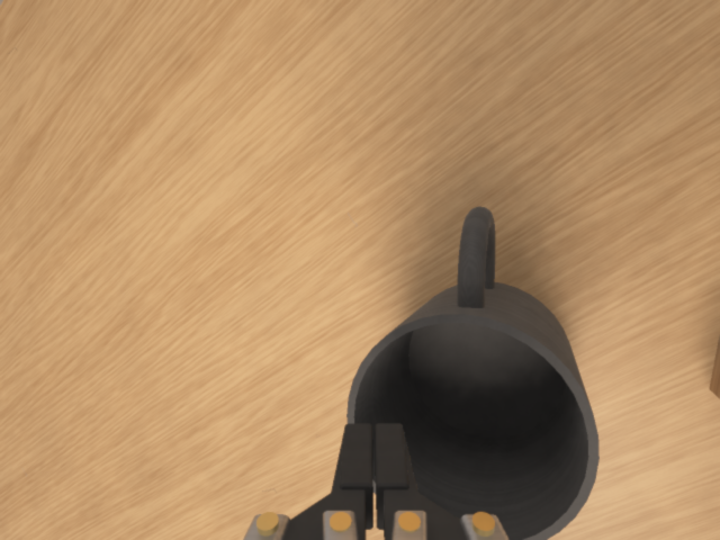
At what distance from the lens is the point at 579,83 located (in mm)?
205

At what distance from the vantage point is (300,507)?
285 millimetres

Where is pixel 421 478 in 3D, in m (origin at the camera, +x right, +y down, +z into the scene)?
(0.026, 0.088, 0.188)

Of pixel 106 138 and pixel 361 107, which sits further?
pixel 106 138

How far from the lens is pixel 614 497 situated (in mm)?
219

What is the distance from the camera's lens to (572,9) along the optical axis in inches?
8.01

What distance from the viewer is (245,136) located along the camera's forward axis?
27.0 centimetres

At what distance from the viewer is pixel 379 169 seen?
0.797 ft

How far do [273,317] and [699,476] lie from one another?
23.0 cm

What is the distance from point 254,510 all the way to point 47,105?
322 millimetres

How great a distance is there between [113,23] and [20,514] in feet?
1.343

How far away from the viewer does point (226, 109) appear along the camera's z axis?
27.3 cm

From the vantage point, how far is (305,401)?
0.902 ft

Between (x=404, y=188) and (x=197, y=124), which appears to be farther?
(x=197, y=124)

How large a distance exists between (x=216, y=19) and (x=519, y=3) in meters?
0.173

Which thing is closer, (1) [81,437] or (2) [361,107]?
(2) [361,107]

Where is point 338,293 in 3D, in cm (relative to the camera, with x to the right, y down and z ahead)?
(-1.3, 1.3, 26.0)
